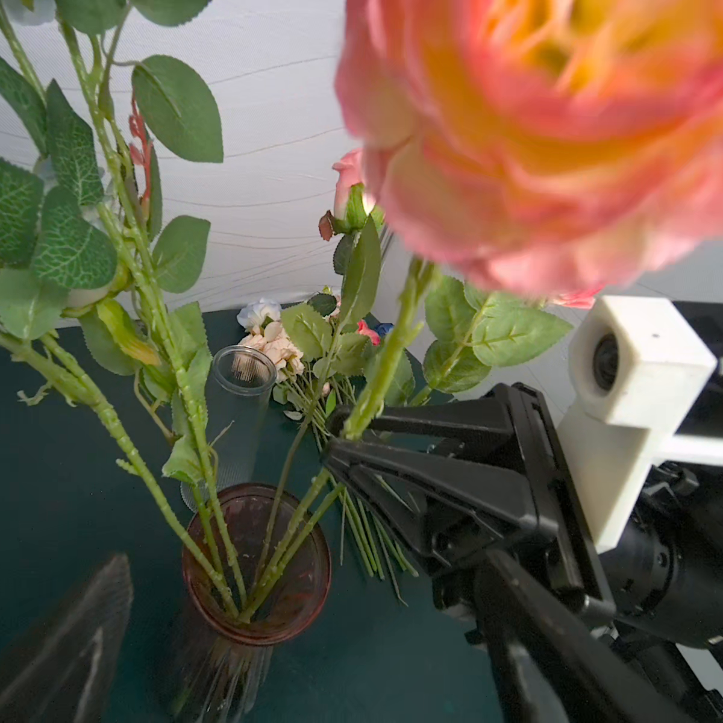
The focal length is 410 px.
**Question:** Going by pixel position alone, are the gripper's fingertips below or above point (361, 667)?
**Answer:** above

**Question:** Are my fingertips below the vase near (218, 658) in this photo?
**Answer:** no

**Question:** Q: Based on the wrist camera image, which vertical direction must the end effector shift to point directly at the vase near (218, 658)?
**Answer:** down

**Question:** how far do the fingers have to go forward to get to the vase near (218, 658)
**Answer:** 102mm

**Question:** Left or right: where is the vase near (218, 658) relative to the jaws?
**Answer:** left

